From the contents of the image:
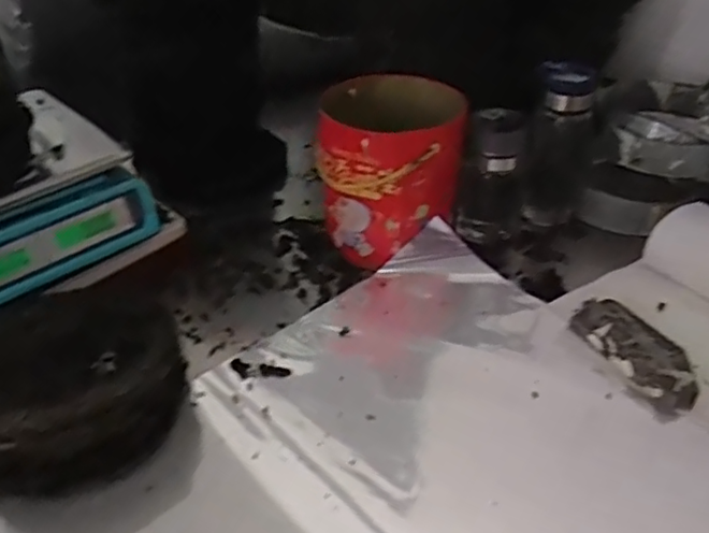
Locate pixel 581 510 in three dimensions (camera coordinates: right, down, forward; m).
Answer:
(0.211, 0.227, 0.624)

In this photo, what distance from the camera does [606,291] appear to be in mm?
789

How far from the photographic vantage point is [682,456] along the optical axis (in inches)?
24.75

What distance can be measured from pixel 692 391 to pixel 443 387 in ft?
0.788

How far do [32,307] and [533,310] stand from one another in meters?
0.540

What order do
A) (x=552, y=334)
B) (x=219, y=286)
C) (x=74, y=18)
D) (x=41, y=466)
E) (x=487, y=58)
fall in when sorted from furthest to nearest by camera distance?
(x=74, y=18)
(x=487, y=58)
(x=219, y=286)
(x=552, y=334)
(x=41, y=466)

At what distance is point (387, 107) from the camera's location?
926mm

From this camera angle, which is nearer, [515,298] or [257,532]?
[257,532]

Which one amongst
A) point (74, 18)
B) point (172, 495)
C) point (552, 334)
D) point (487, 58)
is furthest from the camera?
point (74, 18)

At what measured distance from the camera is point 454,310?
79.3 centimetres

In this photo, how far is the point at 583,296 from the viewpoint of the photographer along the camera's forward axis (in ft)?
2.575

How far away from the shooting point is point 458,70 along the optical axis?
3.357 ft

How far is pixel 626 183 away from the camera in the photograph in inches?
38.44

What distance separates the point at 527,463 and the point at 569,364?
127 mm

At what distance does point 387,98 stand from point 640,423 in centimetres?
51.8

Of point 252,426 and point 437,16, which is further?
point 437,16

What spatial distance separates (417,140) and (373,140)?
50 millimetres

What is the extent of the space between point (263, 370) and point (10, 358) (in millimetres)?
238

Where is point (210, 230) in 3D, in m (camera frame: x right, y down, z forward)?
(-0.202, -0.050, 0.937)

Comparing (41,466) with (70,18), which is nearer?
(41,466)

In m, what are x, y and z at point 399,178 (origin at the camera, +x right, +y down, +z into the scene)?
(0.051, -0.101, 0.775)

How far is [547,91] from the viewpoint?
3.019ft

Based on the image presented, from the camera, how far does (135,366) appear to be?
0.580 meters
